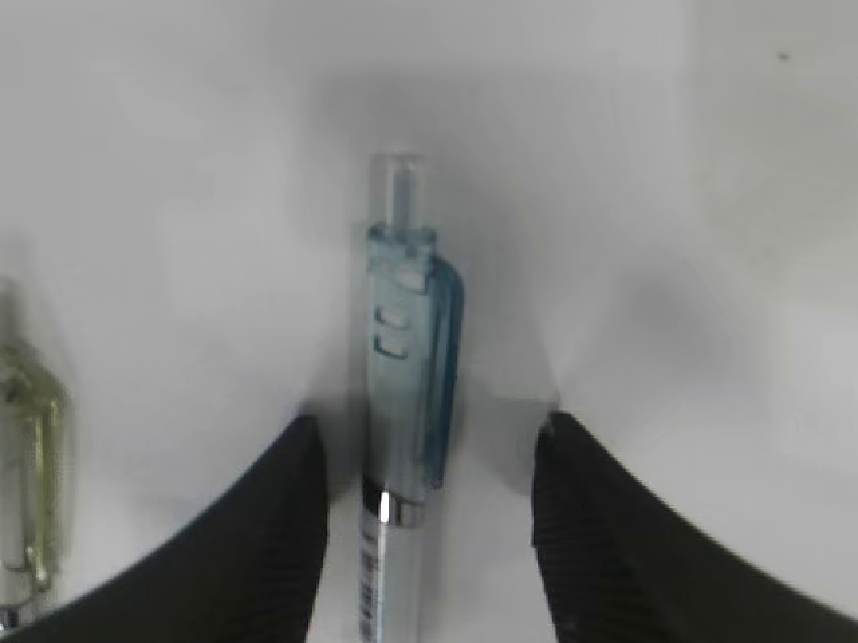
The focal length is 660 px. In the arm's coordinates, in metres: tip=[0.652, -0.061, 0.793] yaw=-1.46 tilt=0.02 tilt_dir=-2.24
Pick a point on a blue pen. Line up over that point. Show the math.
Blue pen: at (400, 444)
Going straight down, the gripper lands at: (425, 433)
Error right in the image: about -0.004 m
Error up in the image: about 0.006 m
Image right, in the arm's axes = (cos(yaw), sin(yaw)) = (cos(-1.46), sin(-1.46)) = (0.111, -0.994)
Image up, in the arm's axes = (-sin(yaw), cos(yaw)) = (0.994, 0.111)
Move = error right * image right + error up * image up = -0.004 * (0.111, -0.994) + 0.006 * (0.994, 0.111) = (0.006, 0.005) m
New position = tip + move = (0.652, -0.061) + (0.006, 0.005) = (0.658, -0.056) m
Length of the move = sqrt(0.006^2 + 0.005^2) = 0.008 m
Lined up already (within 0.02 m)? 0.008 < 0.02, so yes
